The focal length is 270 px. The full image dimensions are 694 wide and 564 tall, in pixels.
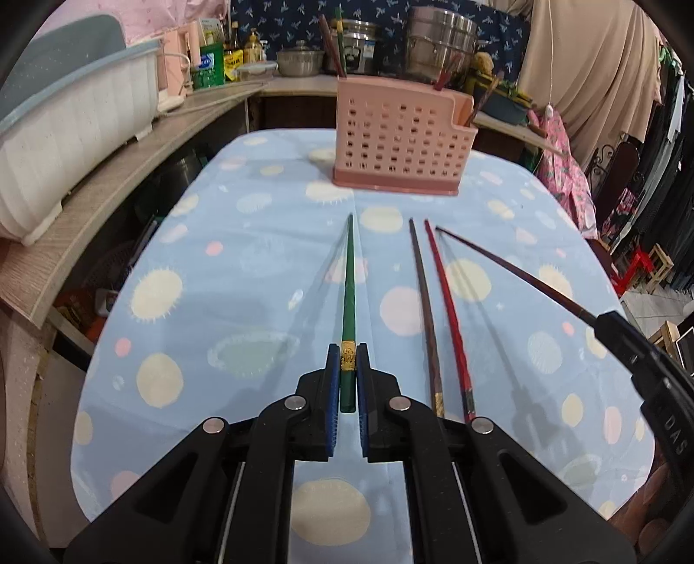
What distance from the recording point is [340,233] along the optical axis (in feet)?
0.92

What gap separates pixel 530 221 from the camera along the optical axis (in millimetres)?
339

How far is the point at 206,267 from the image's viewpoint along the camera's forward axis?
239 millimetres

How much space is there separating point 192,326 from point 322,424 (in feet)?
0.60

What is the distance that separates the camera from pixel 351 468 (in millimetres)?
146

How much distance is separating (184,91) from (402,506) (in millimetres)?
956

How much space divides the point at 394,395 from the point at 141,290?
264 millimetres

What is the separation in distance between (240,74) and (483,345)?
1.04 meters

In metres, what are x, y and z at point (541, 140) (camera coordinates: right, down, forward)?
(0.733, -0.532, 0.702)

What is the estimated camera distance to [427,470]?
4.7 cm

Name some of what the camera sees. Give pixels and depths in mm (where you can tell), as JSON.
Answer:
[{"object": "brown chopstick", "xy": [425, 313], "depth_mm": 225}, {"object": "red chopstick", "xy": [449, 313], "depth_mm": 225}, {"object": "tabletop", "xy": [243, 243], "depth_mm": 262}, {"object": "pink utensil basket", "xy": [401, 139], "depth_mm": 287}, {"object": "green chopstick", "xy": [348, 300]}]

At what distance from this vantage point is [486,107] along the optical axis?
71.5 centimetres

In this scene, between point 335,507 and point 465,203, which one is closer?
point 335,507

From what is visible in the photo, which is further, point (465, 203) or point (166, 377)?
point (465, 203)

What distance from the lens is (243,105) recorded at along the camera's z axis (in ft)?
2.02

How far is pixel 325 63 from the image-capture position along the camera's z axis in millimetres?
788

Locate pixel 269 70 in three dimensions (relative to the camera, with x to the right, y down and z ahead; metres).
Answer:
(-0.276, -0.744, 0.694)

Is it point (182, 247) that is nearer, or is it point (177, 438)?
point (177, 438)
